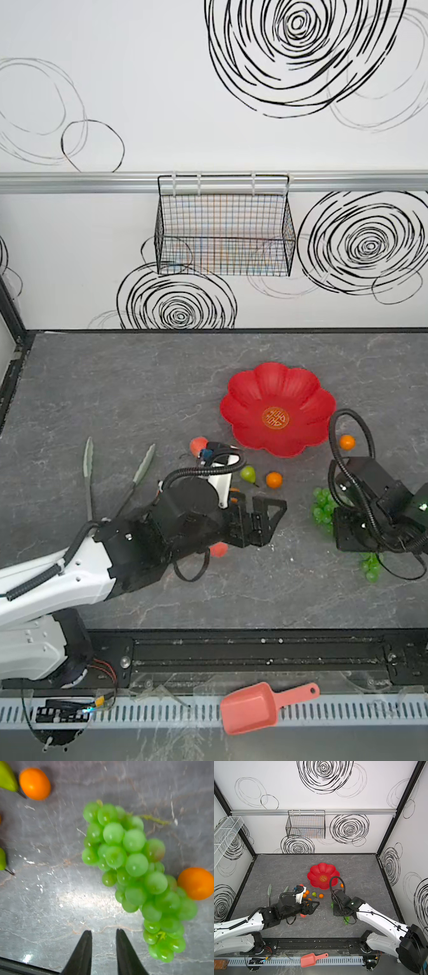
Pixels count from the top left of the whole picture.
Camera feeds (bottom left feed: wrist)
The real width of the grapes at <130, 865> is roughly 1.8 cm.
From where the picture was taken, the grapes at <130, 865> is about 9.7 cm away.
